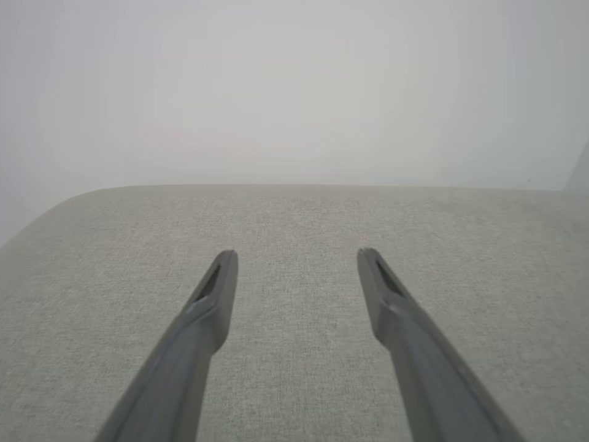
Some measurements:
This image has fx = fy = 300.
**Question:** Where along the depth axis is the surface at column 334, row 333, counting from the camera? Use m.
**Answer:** 0.235

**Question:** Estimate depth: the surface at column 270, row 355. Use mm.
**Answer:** 222

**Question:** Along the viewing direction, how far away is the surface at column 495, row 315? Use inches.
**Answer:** 9.8

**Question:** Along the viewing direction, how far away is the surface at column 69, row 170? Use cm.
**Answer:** 60.9

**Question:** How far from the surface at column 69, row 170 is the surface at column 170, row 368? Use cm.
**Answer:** 70.6

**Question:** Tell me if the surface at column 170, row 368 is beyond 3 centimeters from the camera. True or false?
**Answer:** True

